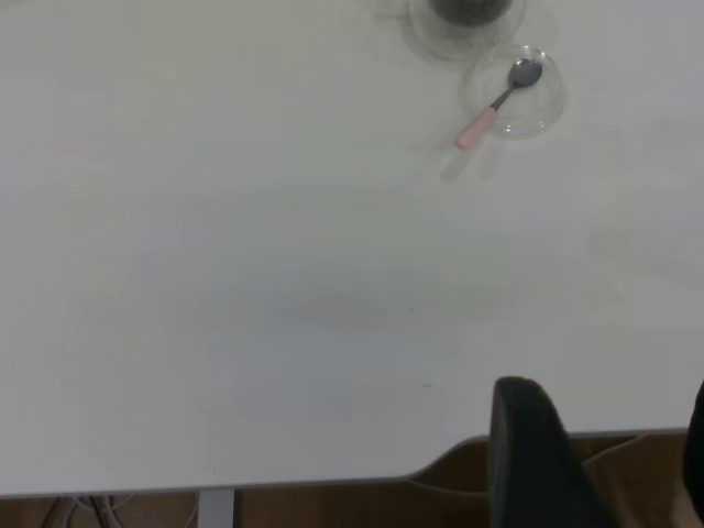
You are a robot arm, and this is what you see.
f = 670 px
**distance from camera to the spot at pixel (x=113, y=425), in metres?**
~0.467 m.

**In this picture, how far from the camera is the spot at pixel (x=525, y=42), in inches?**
~23.9 in.

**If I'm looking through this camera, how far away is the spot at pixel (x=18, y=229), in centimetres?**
~52.9 cm.

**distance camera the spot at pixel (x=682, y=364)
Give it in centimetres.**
~48.5 cm.

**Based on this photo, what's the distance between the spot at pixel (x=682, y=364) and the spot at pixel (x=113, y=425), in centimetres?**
~40.1 cm.

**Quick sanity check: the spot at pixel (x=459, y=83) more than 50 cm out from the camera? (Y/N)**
Y.

